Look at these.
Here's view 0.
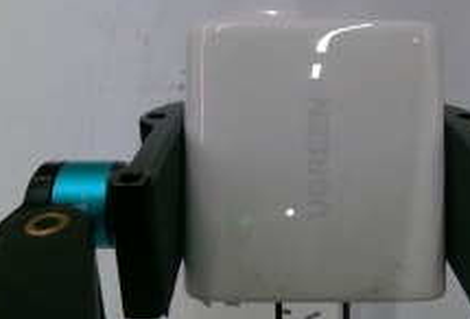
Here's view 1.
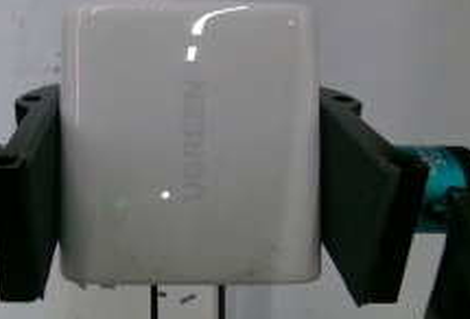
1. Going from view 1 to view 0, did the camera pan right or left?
left
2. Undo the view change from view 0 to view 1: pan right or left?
left
